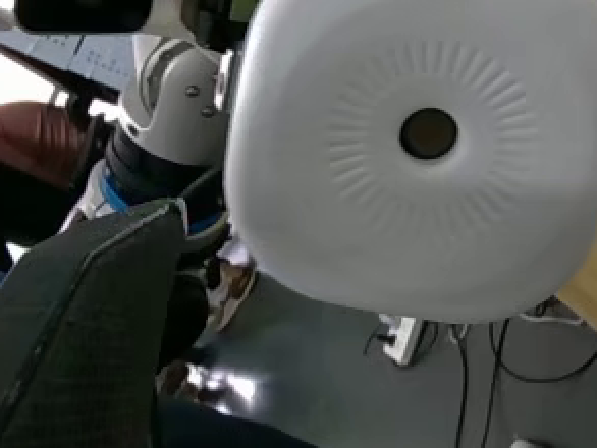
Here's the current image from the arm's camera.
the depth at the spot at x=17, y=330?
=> Roughly 7.3 cm from the viewpoint.
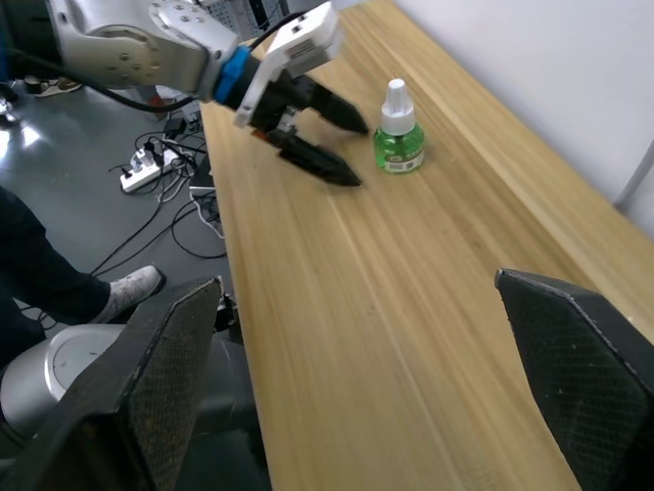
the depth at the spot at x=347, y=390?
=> Roughly 24.8 cm from the viewpoint.
